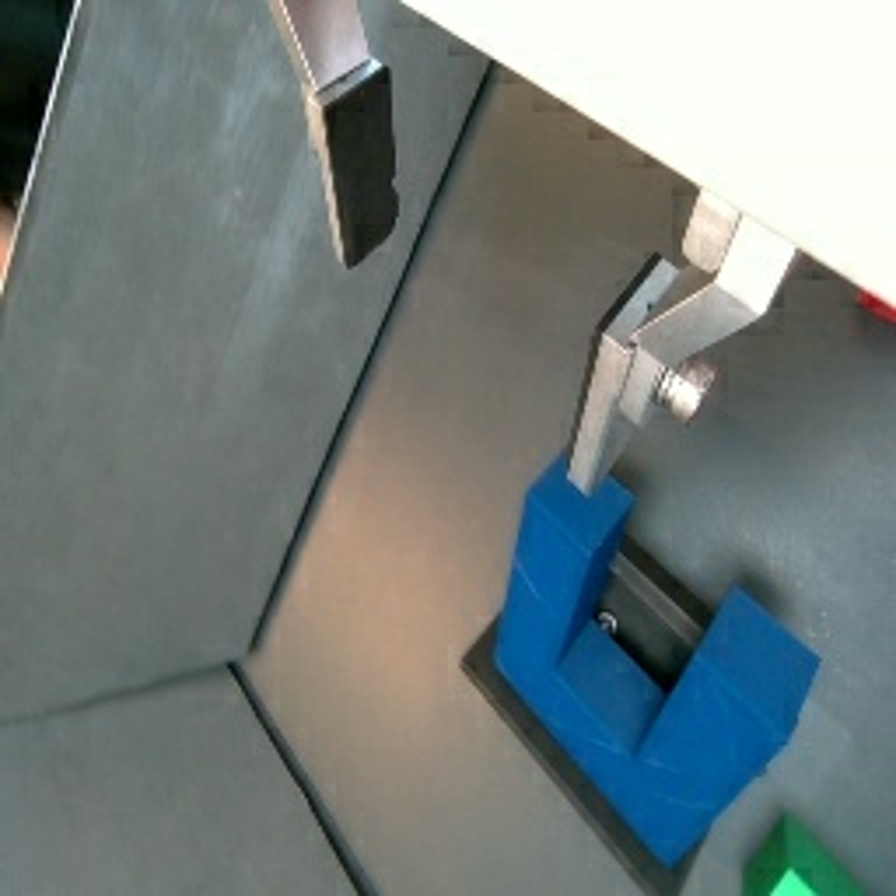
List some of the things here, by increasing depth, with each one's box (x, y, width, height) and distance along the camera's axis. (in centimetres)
blue U-shaped block: [497, 458, 322, 410], 20.3 cm
red object: [858, 290, 38, 32], 22.4 cm
black rectangular base: [462, 623, 234, 273], 23.2 cm

